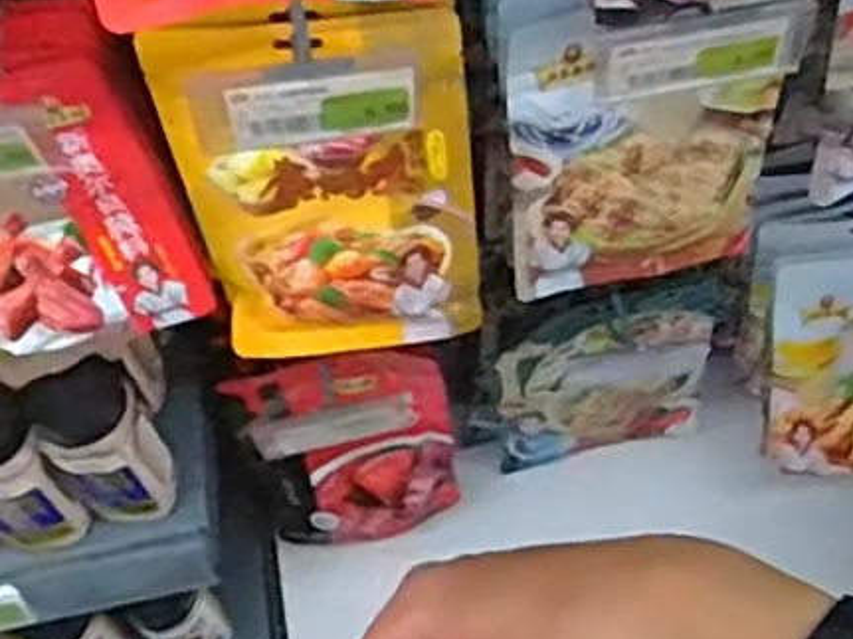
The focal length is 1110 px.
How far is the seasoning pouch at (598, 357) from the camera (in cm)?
91.8
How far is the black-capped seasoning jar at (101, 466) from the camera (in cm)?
71.8
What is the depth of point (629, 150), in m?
0.629
